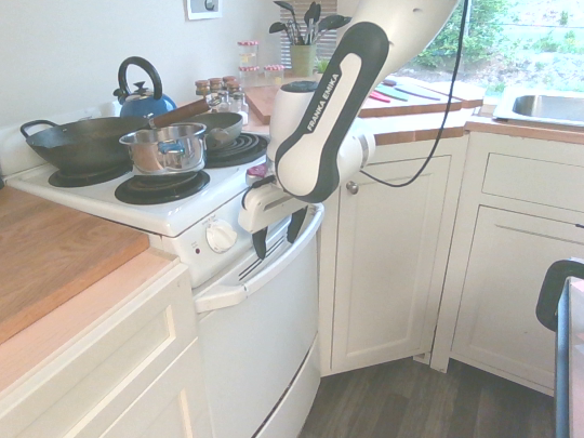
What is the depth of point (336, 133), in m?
0.555
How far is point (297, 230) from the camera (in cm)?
87.7
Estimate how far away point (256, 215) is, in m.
0.741
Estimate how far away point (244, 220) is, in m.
0.748
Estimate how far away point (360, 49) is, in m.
0.511
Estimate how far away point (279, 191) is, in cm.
75.5
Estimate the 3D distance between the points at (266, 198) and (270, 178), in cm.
3.5
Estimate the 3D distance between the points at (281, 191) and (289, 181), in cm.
15.0
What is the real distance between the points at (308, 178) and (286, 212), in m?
0.221
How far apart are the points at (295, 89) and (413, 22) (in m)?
0.215
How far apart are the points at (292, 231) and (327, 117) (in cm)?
37.7
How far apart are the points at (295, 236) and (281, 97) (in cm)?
32.3
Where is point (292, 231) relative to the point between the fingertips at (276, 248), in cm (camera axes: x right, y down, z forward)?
3.4, -3.2, 0.8
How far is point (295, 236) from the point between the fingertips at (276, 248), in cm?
4.8
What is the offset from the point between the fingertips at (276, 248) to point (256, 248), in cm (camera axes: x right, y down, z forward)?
-4.0, -0.6, -3.9
